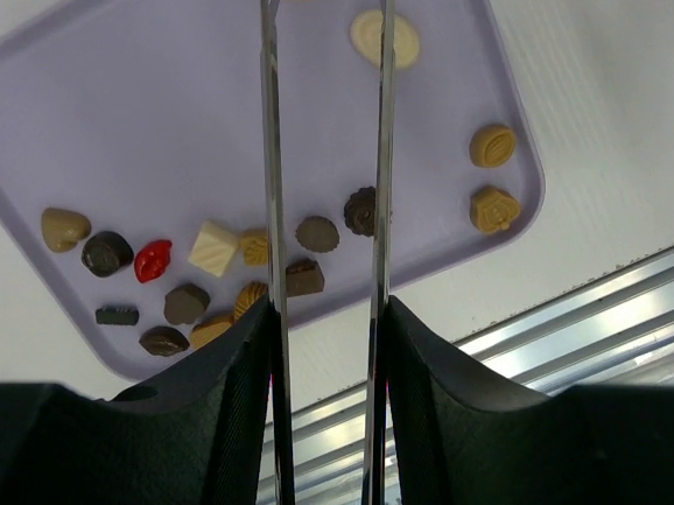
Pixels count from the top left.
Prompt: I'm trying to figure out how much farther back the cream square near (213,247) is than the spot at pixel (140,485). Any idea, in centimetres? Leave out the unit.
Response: 22.2

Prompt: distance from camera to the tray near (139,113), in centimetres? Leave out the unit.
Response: 26.4

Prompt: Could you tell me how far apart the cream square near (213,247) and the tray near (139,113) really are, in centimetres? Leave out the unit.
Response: 8.8

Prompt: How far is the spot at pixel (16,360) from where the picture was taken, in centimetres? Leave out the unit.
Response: 32.6

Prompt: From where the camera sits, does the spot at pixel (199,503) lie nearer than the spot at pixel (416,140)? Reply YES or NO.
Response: YES

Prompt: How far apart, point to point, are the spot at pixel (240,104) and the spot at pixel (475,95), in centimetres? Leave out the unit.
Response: 13.1

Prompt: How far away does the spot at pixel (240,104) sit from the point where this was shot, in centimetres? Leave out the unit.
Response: 25.9

